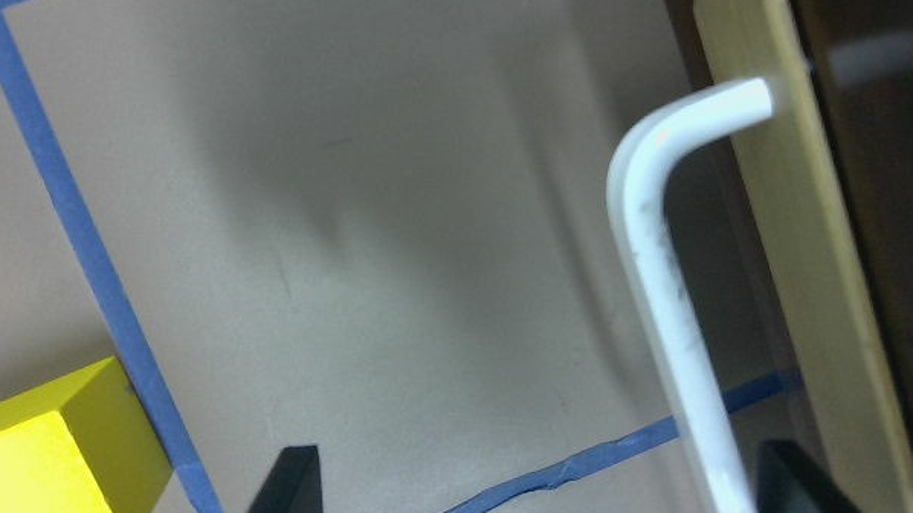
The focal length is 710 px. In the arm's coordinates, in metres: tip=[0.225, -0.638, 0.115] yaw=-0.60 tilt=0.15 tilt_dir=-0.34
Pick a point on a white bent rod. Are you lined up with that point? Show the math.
White bent rod: at (658, 232)
Going straight down, the gripper lands at: (467, 329)
Error right in the picture: about 0.024 m
Error up in the picture: about 0.052 m
Picture right, in the arm's axes = (cos(yaw), sin(yaw)) = (cos(-0.60), sin(-0.60)) = (0.825, -0.565)
Picture up, in the arm's axes = (-sin(yaw), cos(yaw)) = (0.565, 0.825)
Move = error right * picture right + error up * picture up = 0.024 * (0.825, -0.565) + 0.052 * (0.565, 0.825) = (0.049, 0.029) m
Target = tip + move = (0.225, -0.638) + (0.049, 0.029) = (0.274, -0.609) m
Length of the move = sqrt(0.049^2 + 0.029^2) = 0.057 m
Lined up (within 0.02 m)? 0.057 >= 0.02, so no
